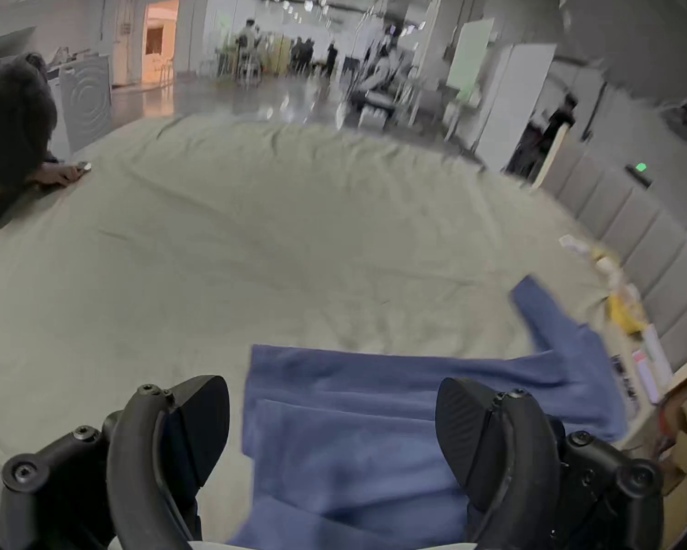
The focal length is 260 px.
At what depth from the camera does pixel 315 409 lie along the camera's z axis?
21.8 cm

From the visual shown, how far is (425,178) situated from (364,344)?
0.567 m

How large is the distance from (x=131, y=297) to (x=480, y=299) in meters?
0.488

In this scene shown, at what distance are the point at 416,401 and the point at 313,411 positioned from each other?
0.340 ft

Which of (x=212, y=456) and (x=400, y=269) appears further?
(x=400, y=269)

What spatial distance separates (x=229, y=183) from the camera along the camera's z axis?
18.12 inches

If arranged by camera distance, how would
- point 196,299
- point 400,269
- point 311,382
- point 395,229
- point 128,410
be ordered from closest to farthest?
1. point 128,410
2. point 311,382
3. point 196,299
4. point 400,269
5. point 395,229

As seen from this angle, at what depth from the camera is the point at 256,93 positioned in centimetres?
363.8

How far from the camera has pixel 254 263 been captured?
0.331 metres

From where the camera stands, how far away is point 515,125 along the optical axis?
2.183 metres

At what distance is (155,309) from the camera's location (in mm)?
247

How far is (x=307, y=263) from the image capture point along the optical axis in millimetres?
353

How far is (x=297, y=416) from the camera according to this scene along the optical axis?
20.9 centimetres

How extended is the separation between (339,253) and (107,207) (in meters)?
0.437

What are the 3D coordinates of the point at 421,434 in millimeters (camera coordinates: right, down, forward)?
(76, 154, 216)

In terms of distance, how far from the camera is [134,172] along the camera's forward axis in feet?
1.420

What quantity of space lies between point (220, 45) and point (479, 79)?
5.566m

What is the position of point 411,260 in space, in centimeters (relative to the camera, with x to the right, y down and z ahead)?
(10.9, -2.2, 40.8)

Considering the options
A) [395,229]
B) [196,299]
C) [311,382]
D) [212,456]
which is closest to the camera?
[212,456]

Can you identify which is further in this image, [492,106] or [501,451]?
[492,106]

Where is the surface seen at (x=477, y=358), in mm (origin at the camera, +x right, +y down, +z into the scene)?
(170, 107, 294)

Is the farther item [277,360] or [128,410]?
[277,360]

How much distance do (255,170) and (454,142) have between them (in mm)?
3942
